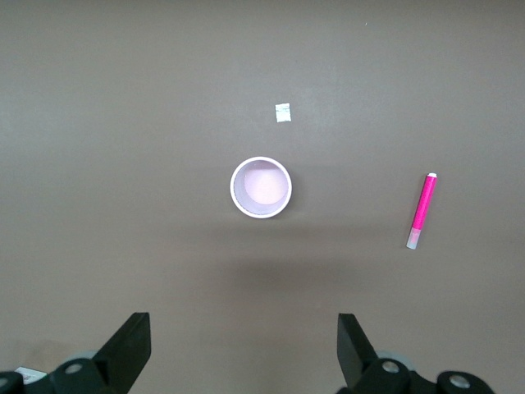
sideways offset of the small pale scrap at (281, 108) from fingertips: 38 mm right
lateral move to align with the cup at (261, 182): 3 mm right
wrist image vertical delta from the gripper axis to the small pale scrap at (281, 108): 183 mm up
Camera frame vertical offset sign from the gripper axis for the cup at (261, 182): Up
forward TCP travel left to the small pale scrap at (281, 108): 385 mm
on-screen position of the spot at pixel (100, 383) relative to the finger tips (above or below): Below
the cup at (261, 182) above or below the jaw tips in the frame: Above
